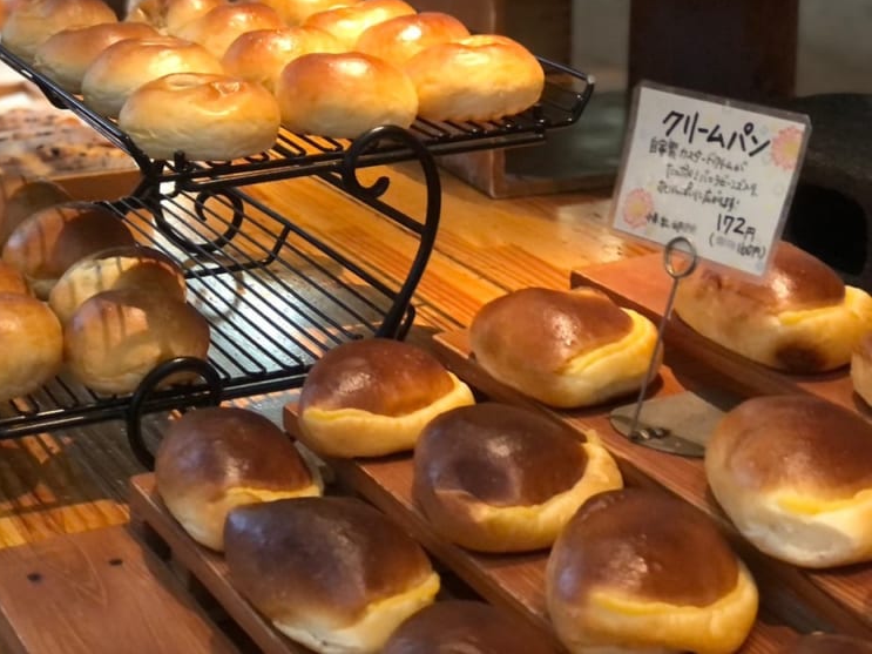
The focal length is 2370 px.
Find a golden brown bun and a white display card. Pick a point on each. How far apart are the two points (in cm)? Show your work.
Golden brown bun: at (505, 476), depth ≈ 113.9 cm
White display card: at (708, 174), depth ≈ 122.9 cm
Gap across the image ≈ 18.6 cm
Depth gap = 122.9 - 113.9 = 9.0 cm
Total distance = √(gap across the image² + depth gap²) = √(18.6² + 9.0²) = 20.7 cm
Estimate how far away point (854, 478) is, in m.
1.100
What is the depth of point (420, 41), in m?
1.444
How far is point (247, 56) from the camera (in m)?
1.414
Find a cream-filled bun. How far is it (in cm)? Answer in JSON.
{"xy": [328, 570], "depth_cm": 109.7}
